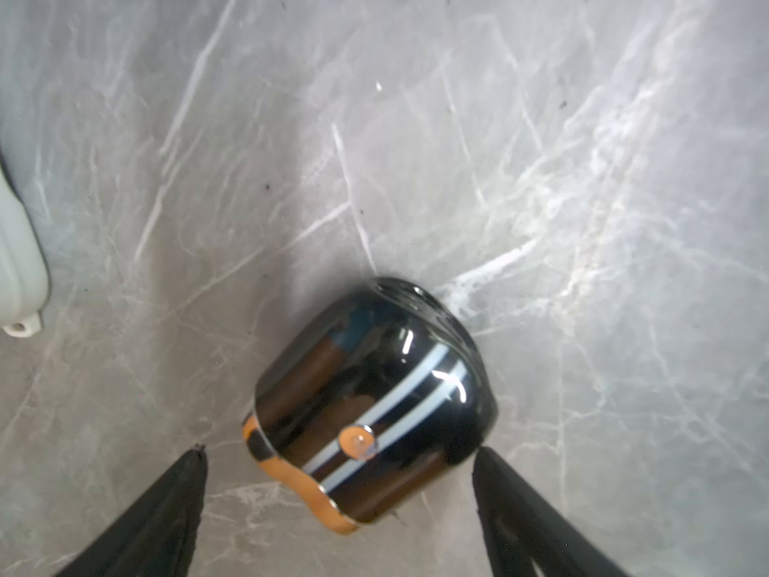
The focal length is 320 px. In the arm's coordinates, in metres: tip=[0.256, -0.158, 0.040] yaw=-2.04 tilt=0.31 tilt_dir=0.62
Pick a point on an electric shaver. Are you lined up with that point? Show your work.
Electric shaver: at (368, 399)
Spot straight below the gripper: (340, 466)
Offset right in the image: about 0.008 m
Offset up in the image: about 0.024 m
Image right, in the arm's axes = (cos(yaw), sin(yaw)) = (cos(-2.04), sin(-2.04)) = (-0.452, -0.892)
Image up, in the arm's axes = (-sin(yaw), cos(yaw)) = (0.892, -0.452)
Move = offset right * image right + offset up * image up = 0.008 * (-0.452, -0.892) + 0.024 * (0.892, -0.452) = (0.018, -0.018) m
Goal = tip + move = (0.256, -0.158) + (0.018, -0.018) = (0.274, -0.176) m
Length of the move = sqrt(0.018^2 + (-0.018)^2) = 0.025 m
Lined up (within 0.02 m)? 0.025 >= 0.02, so no
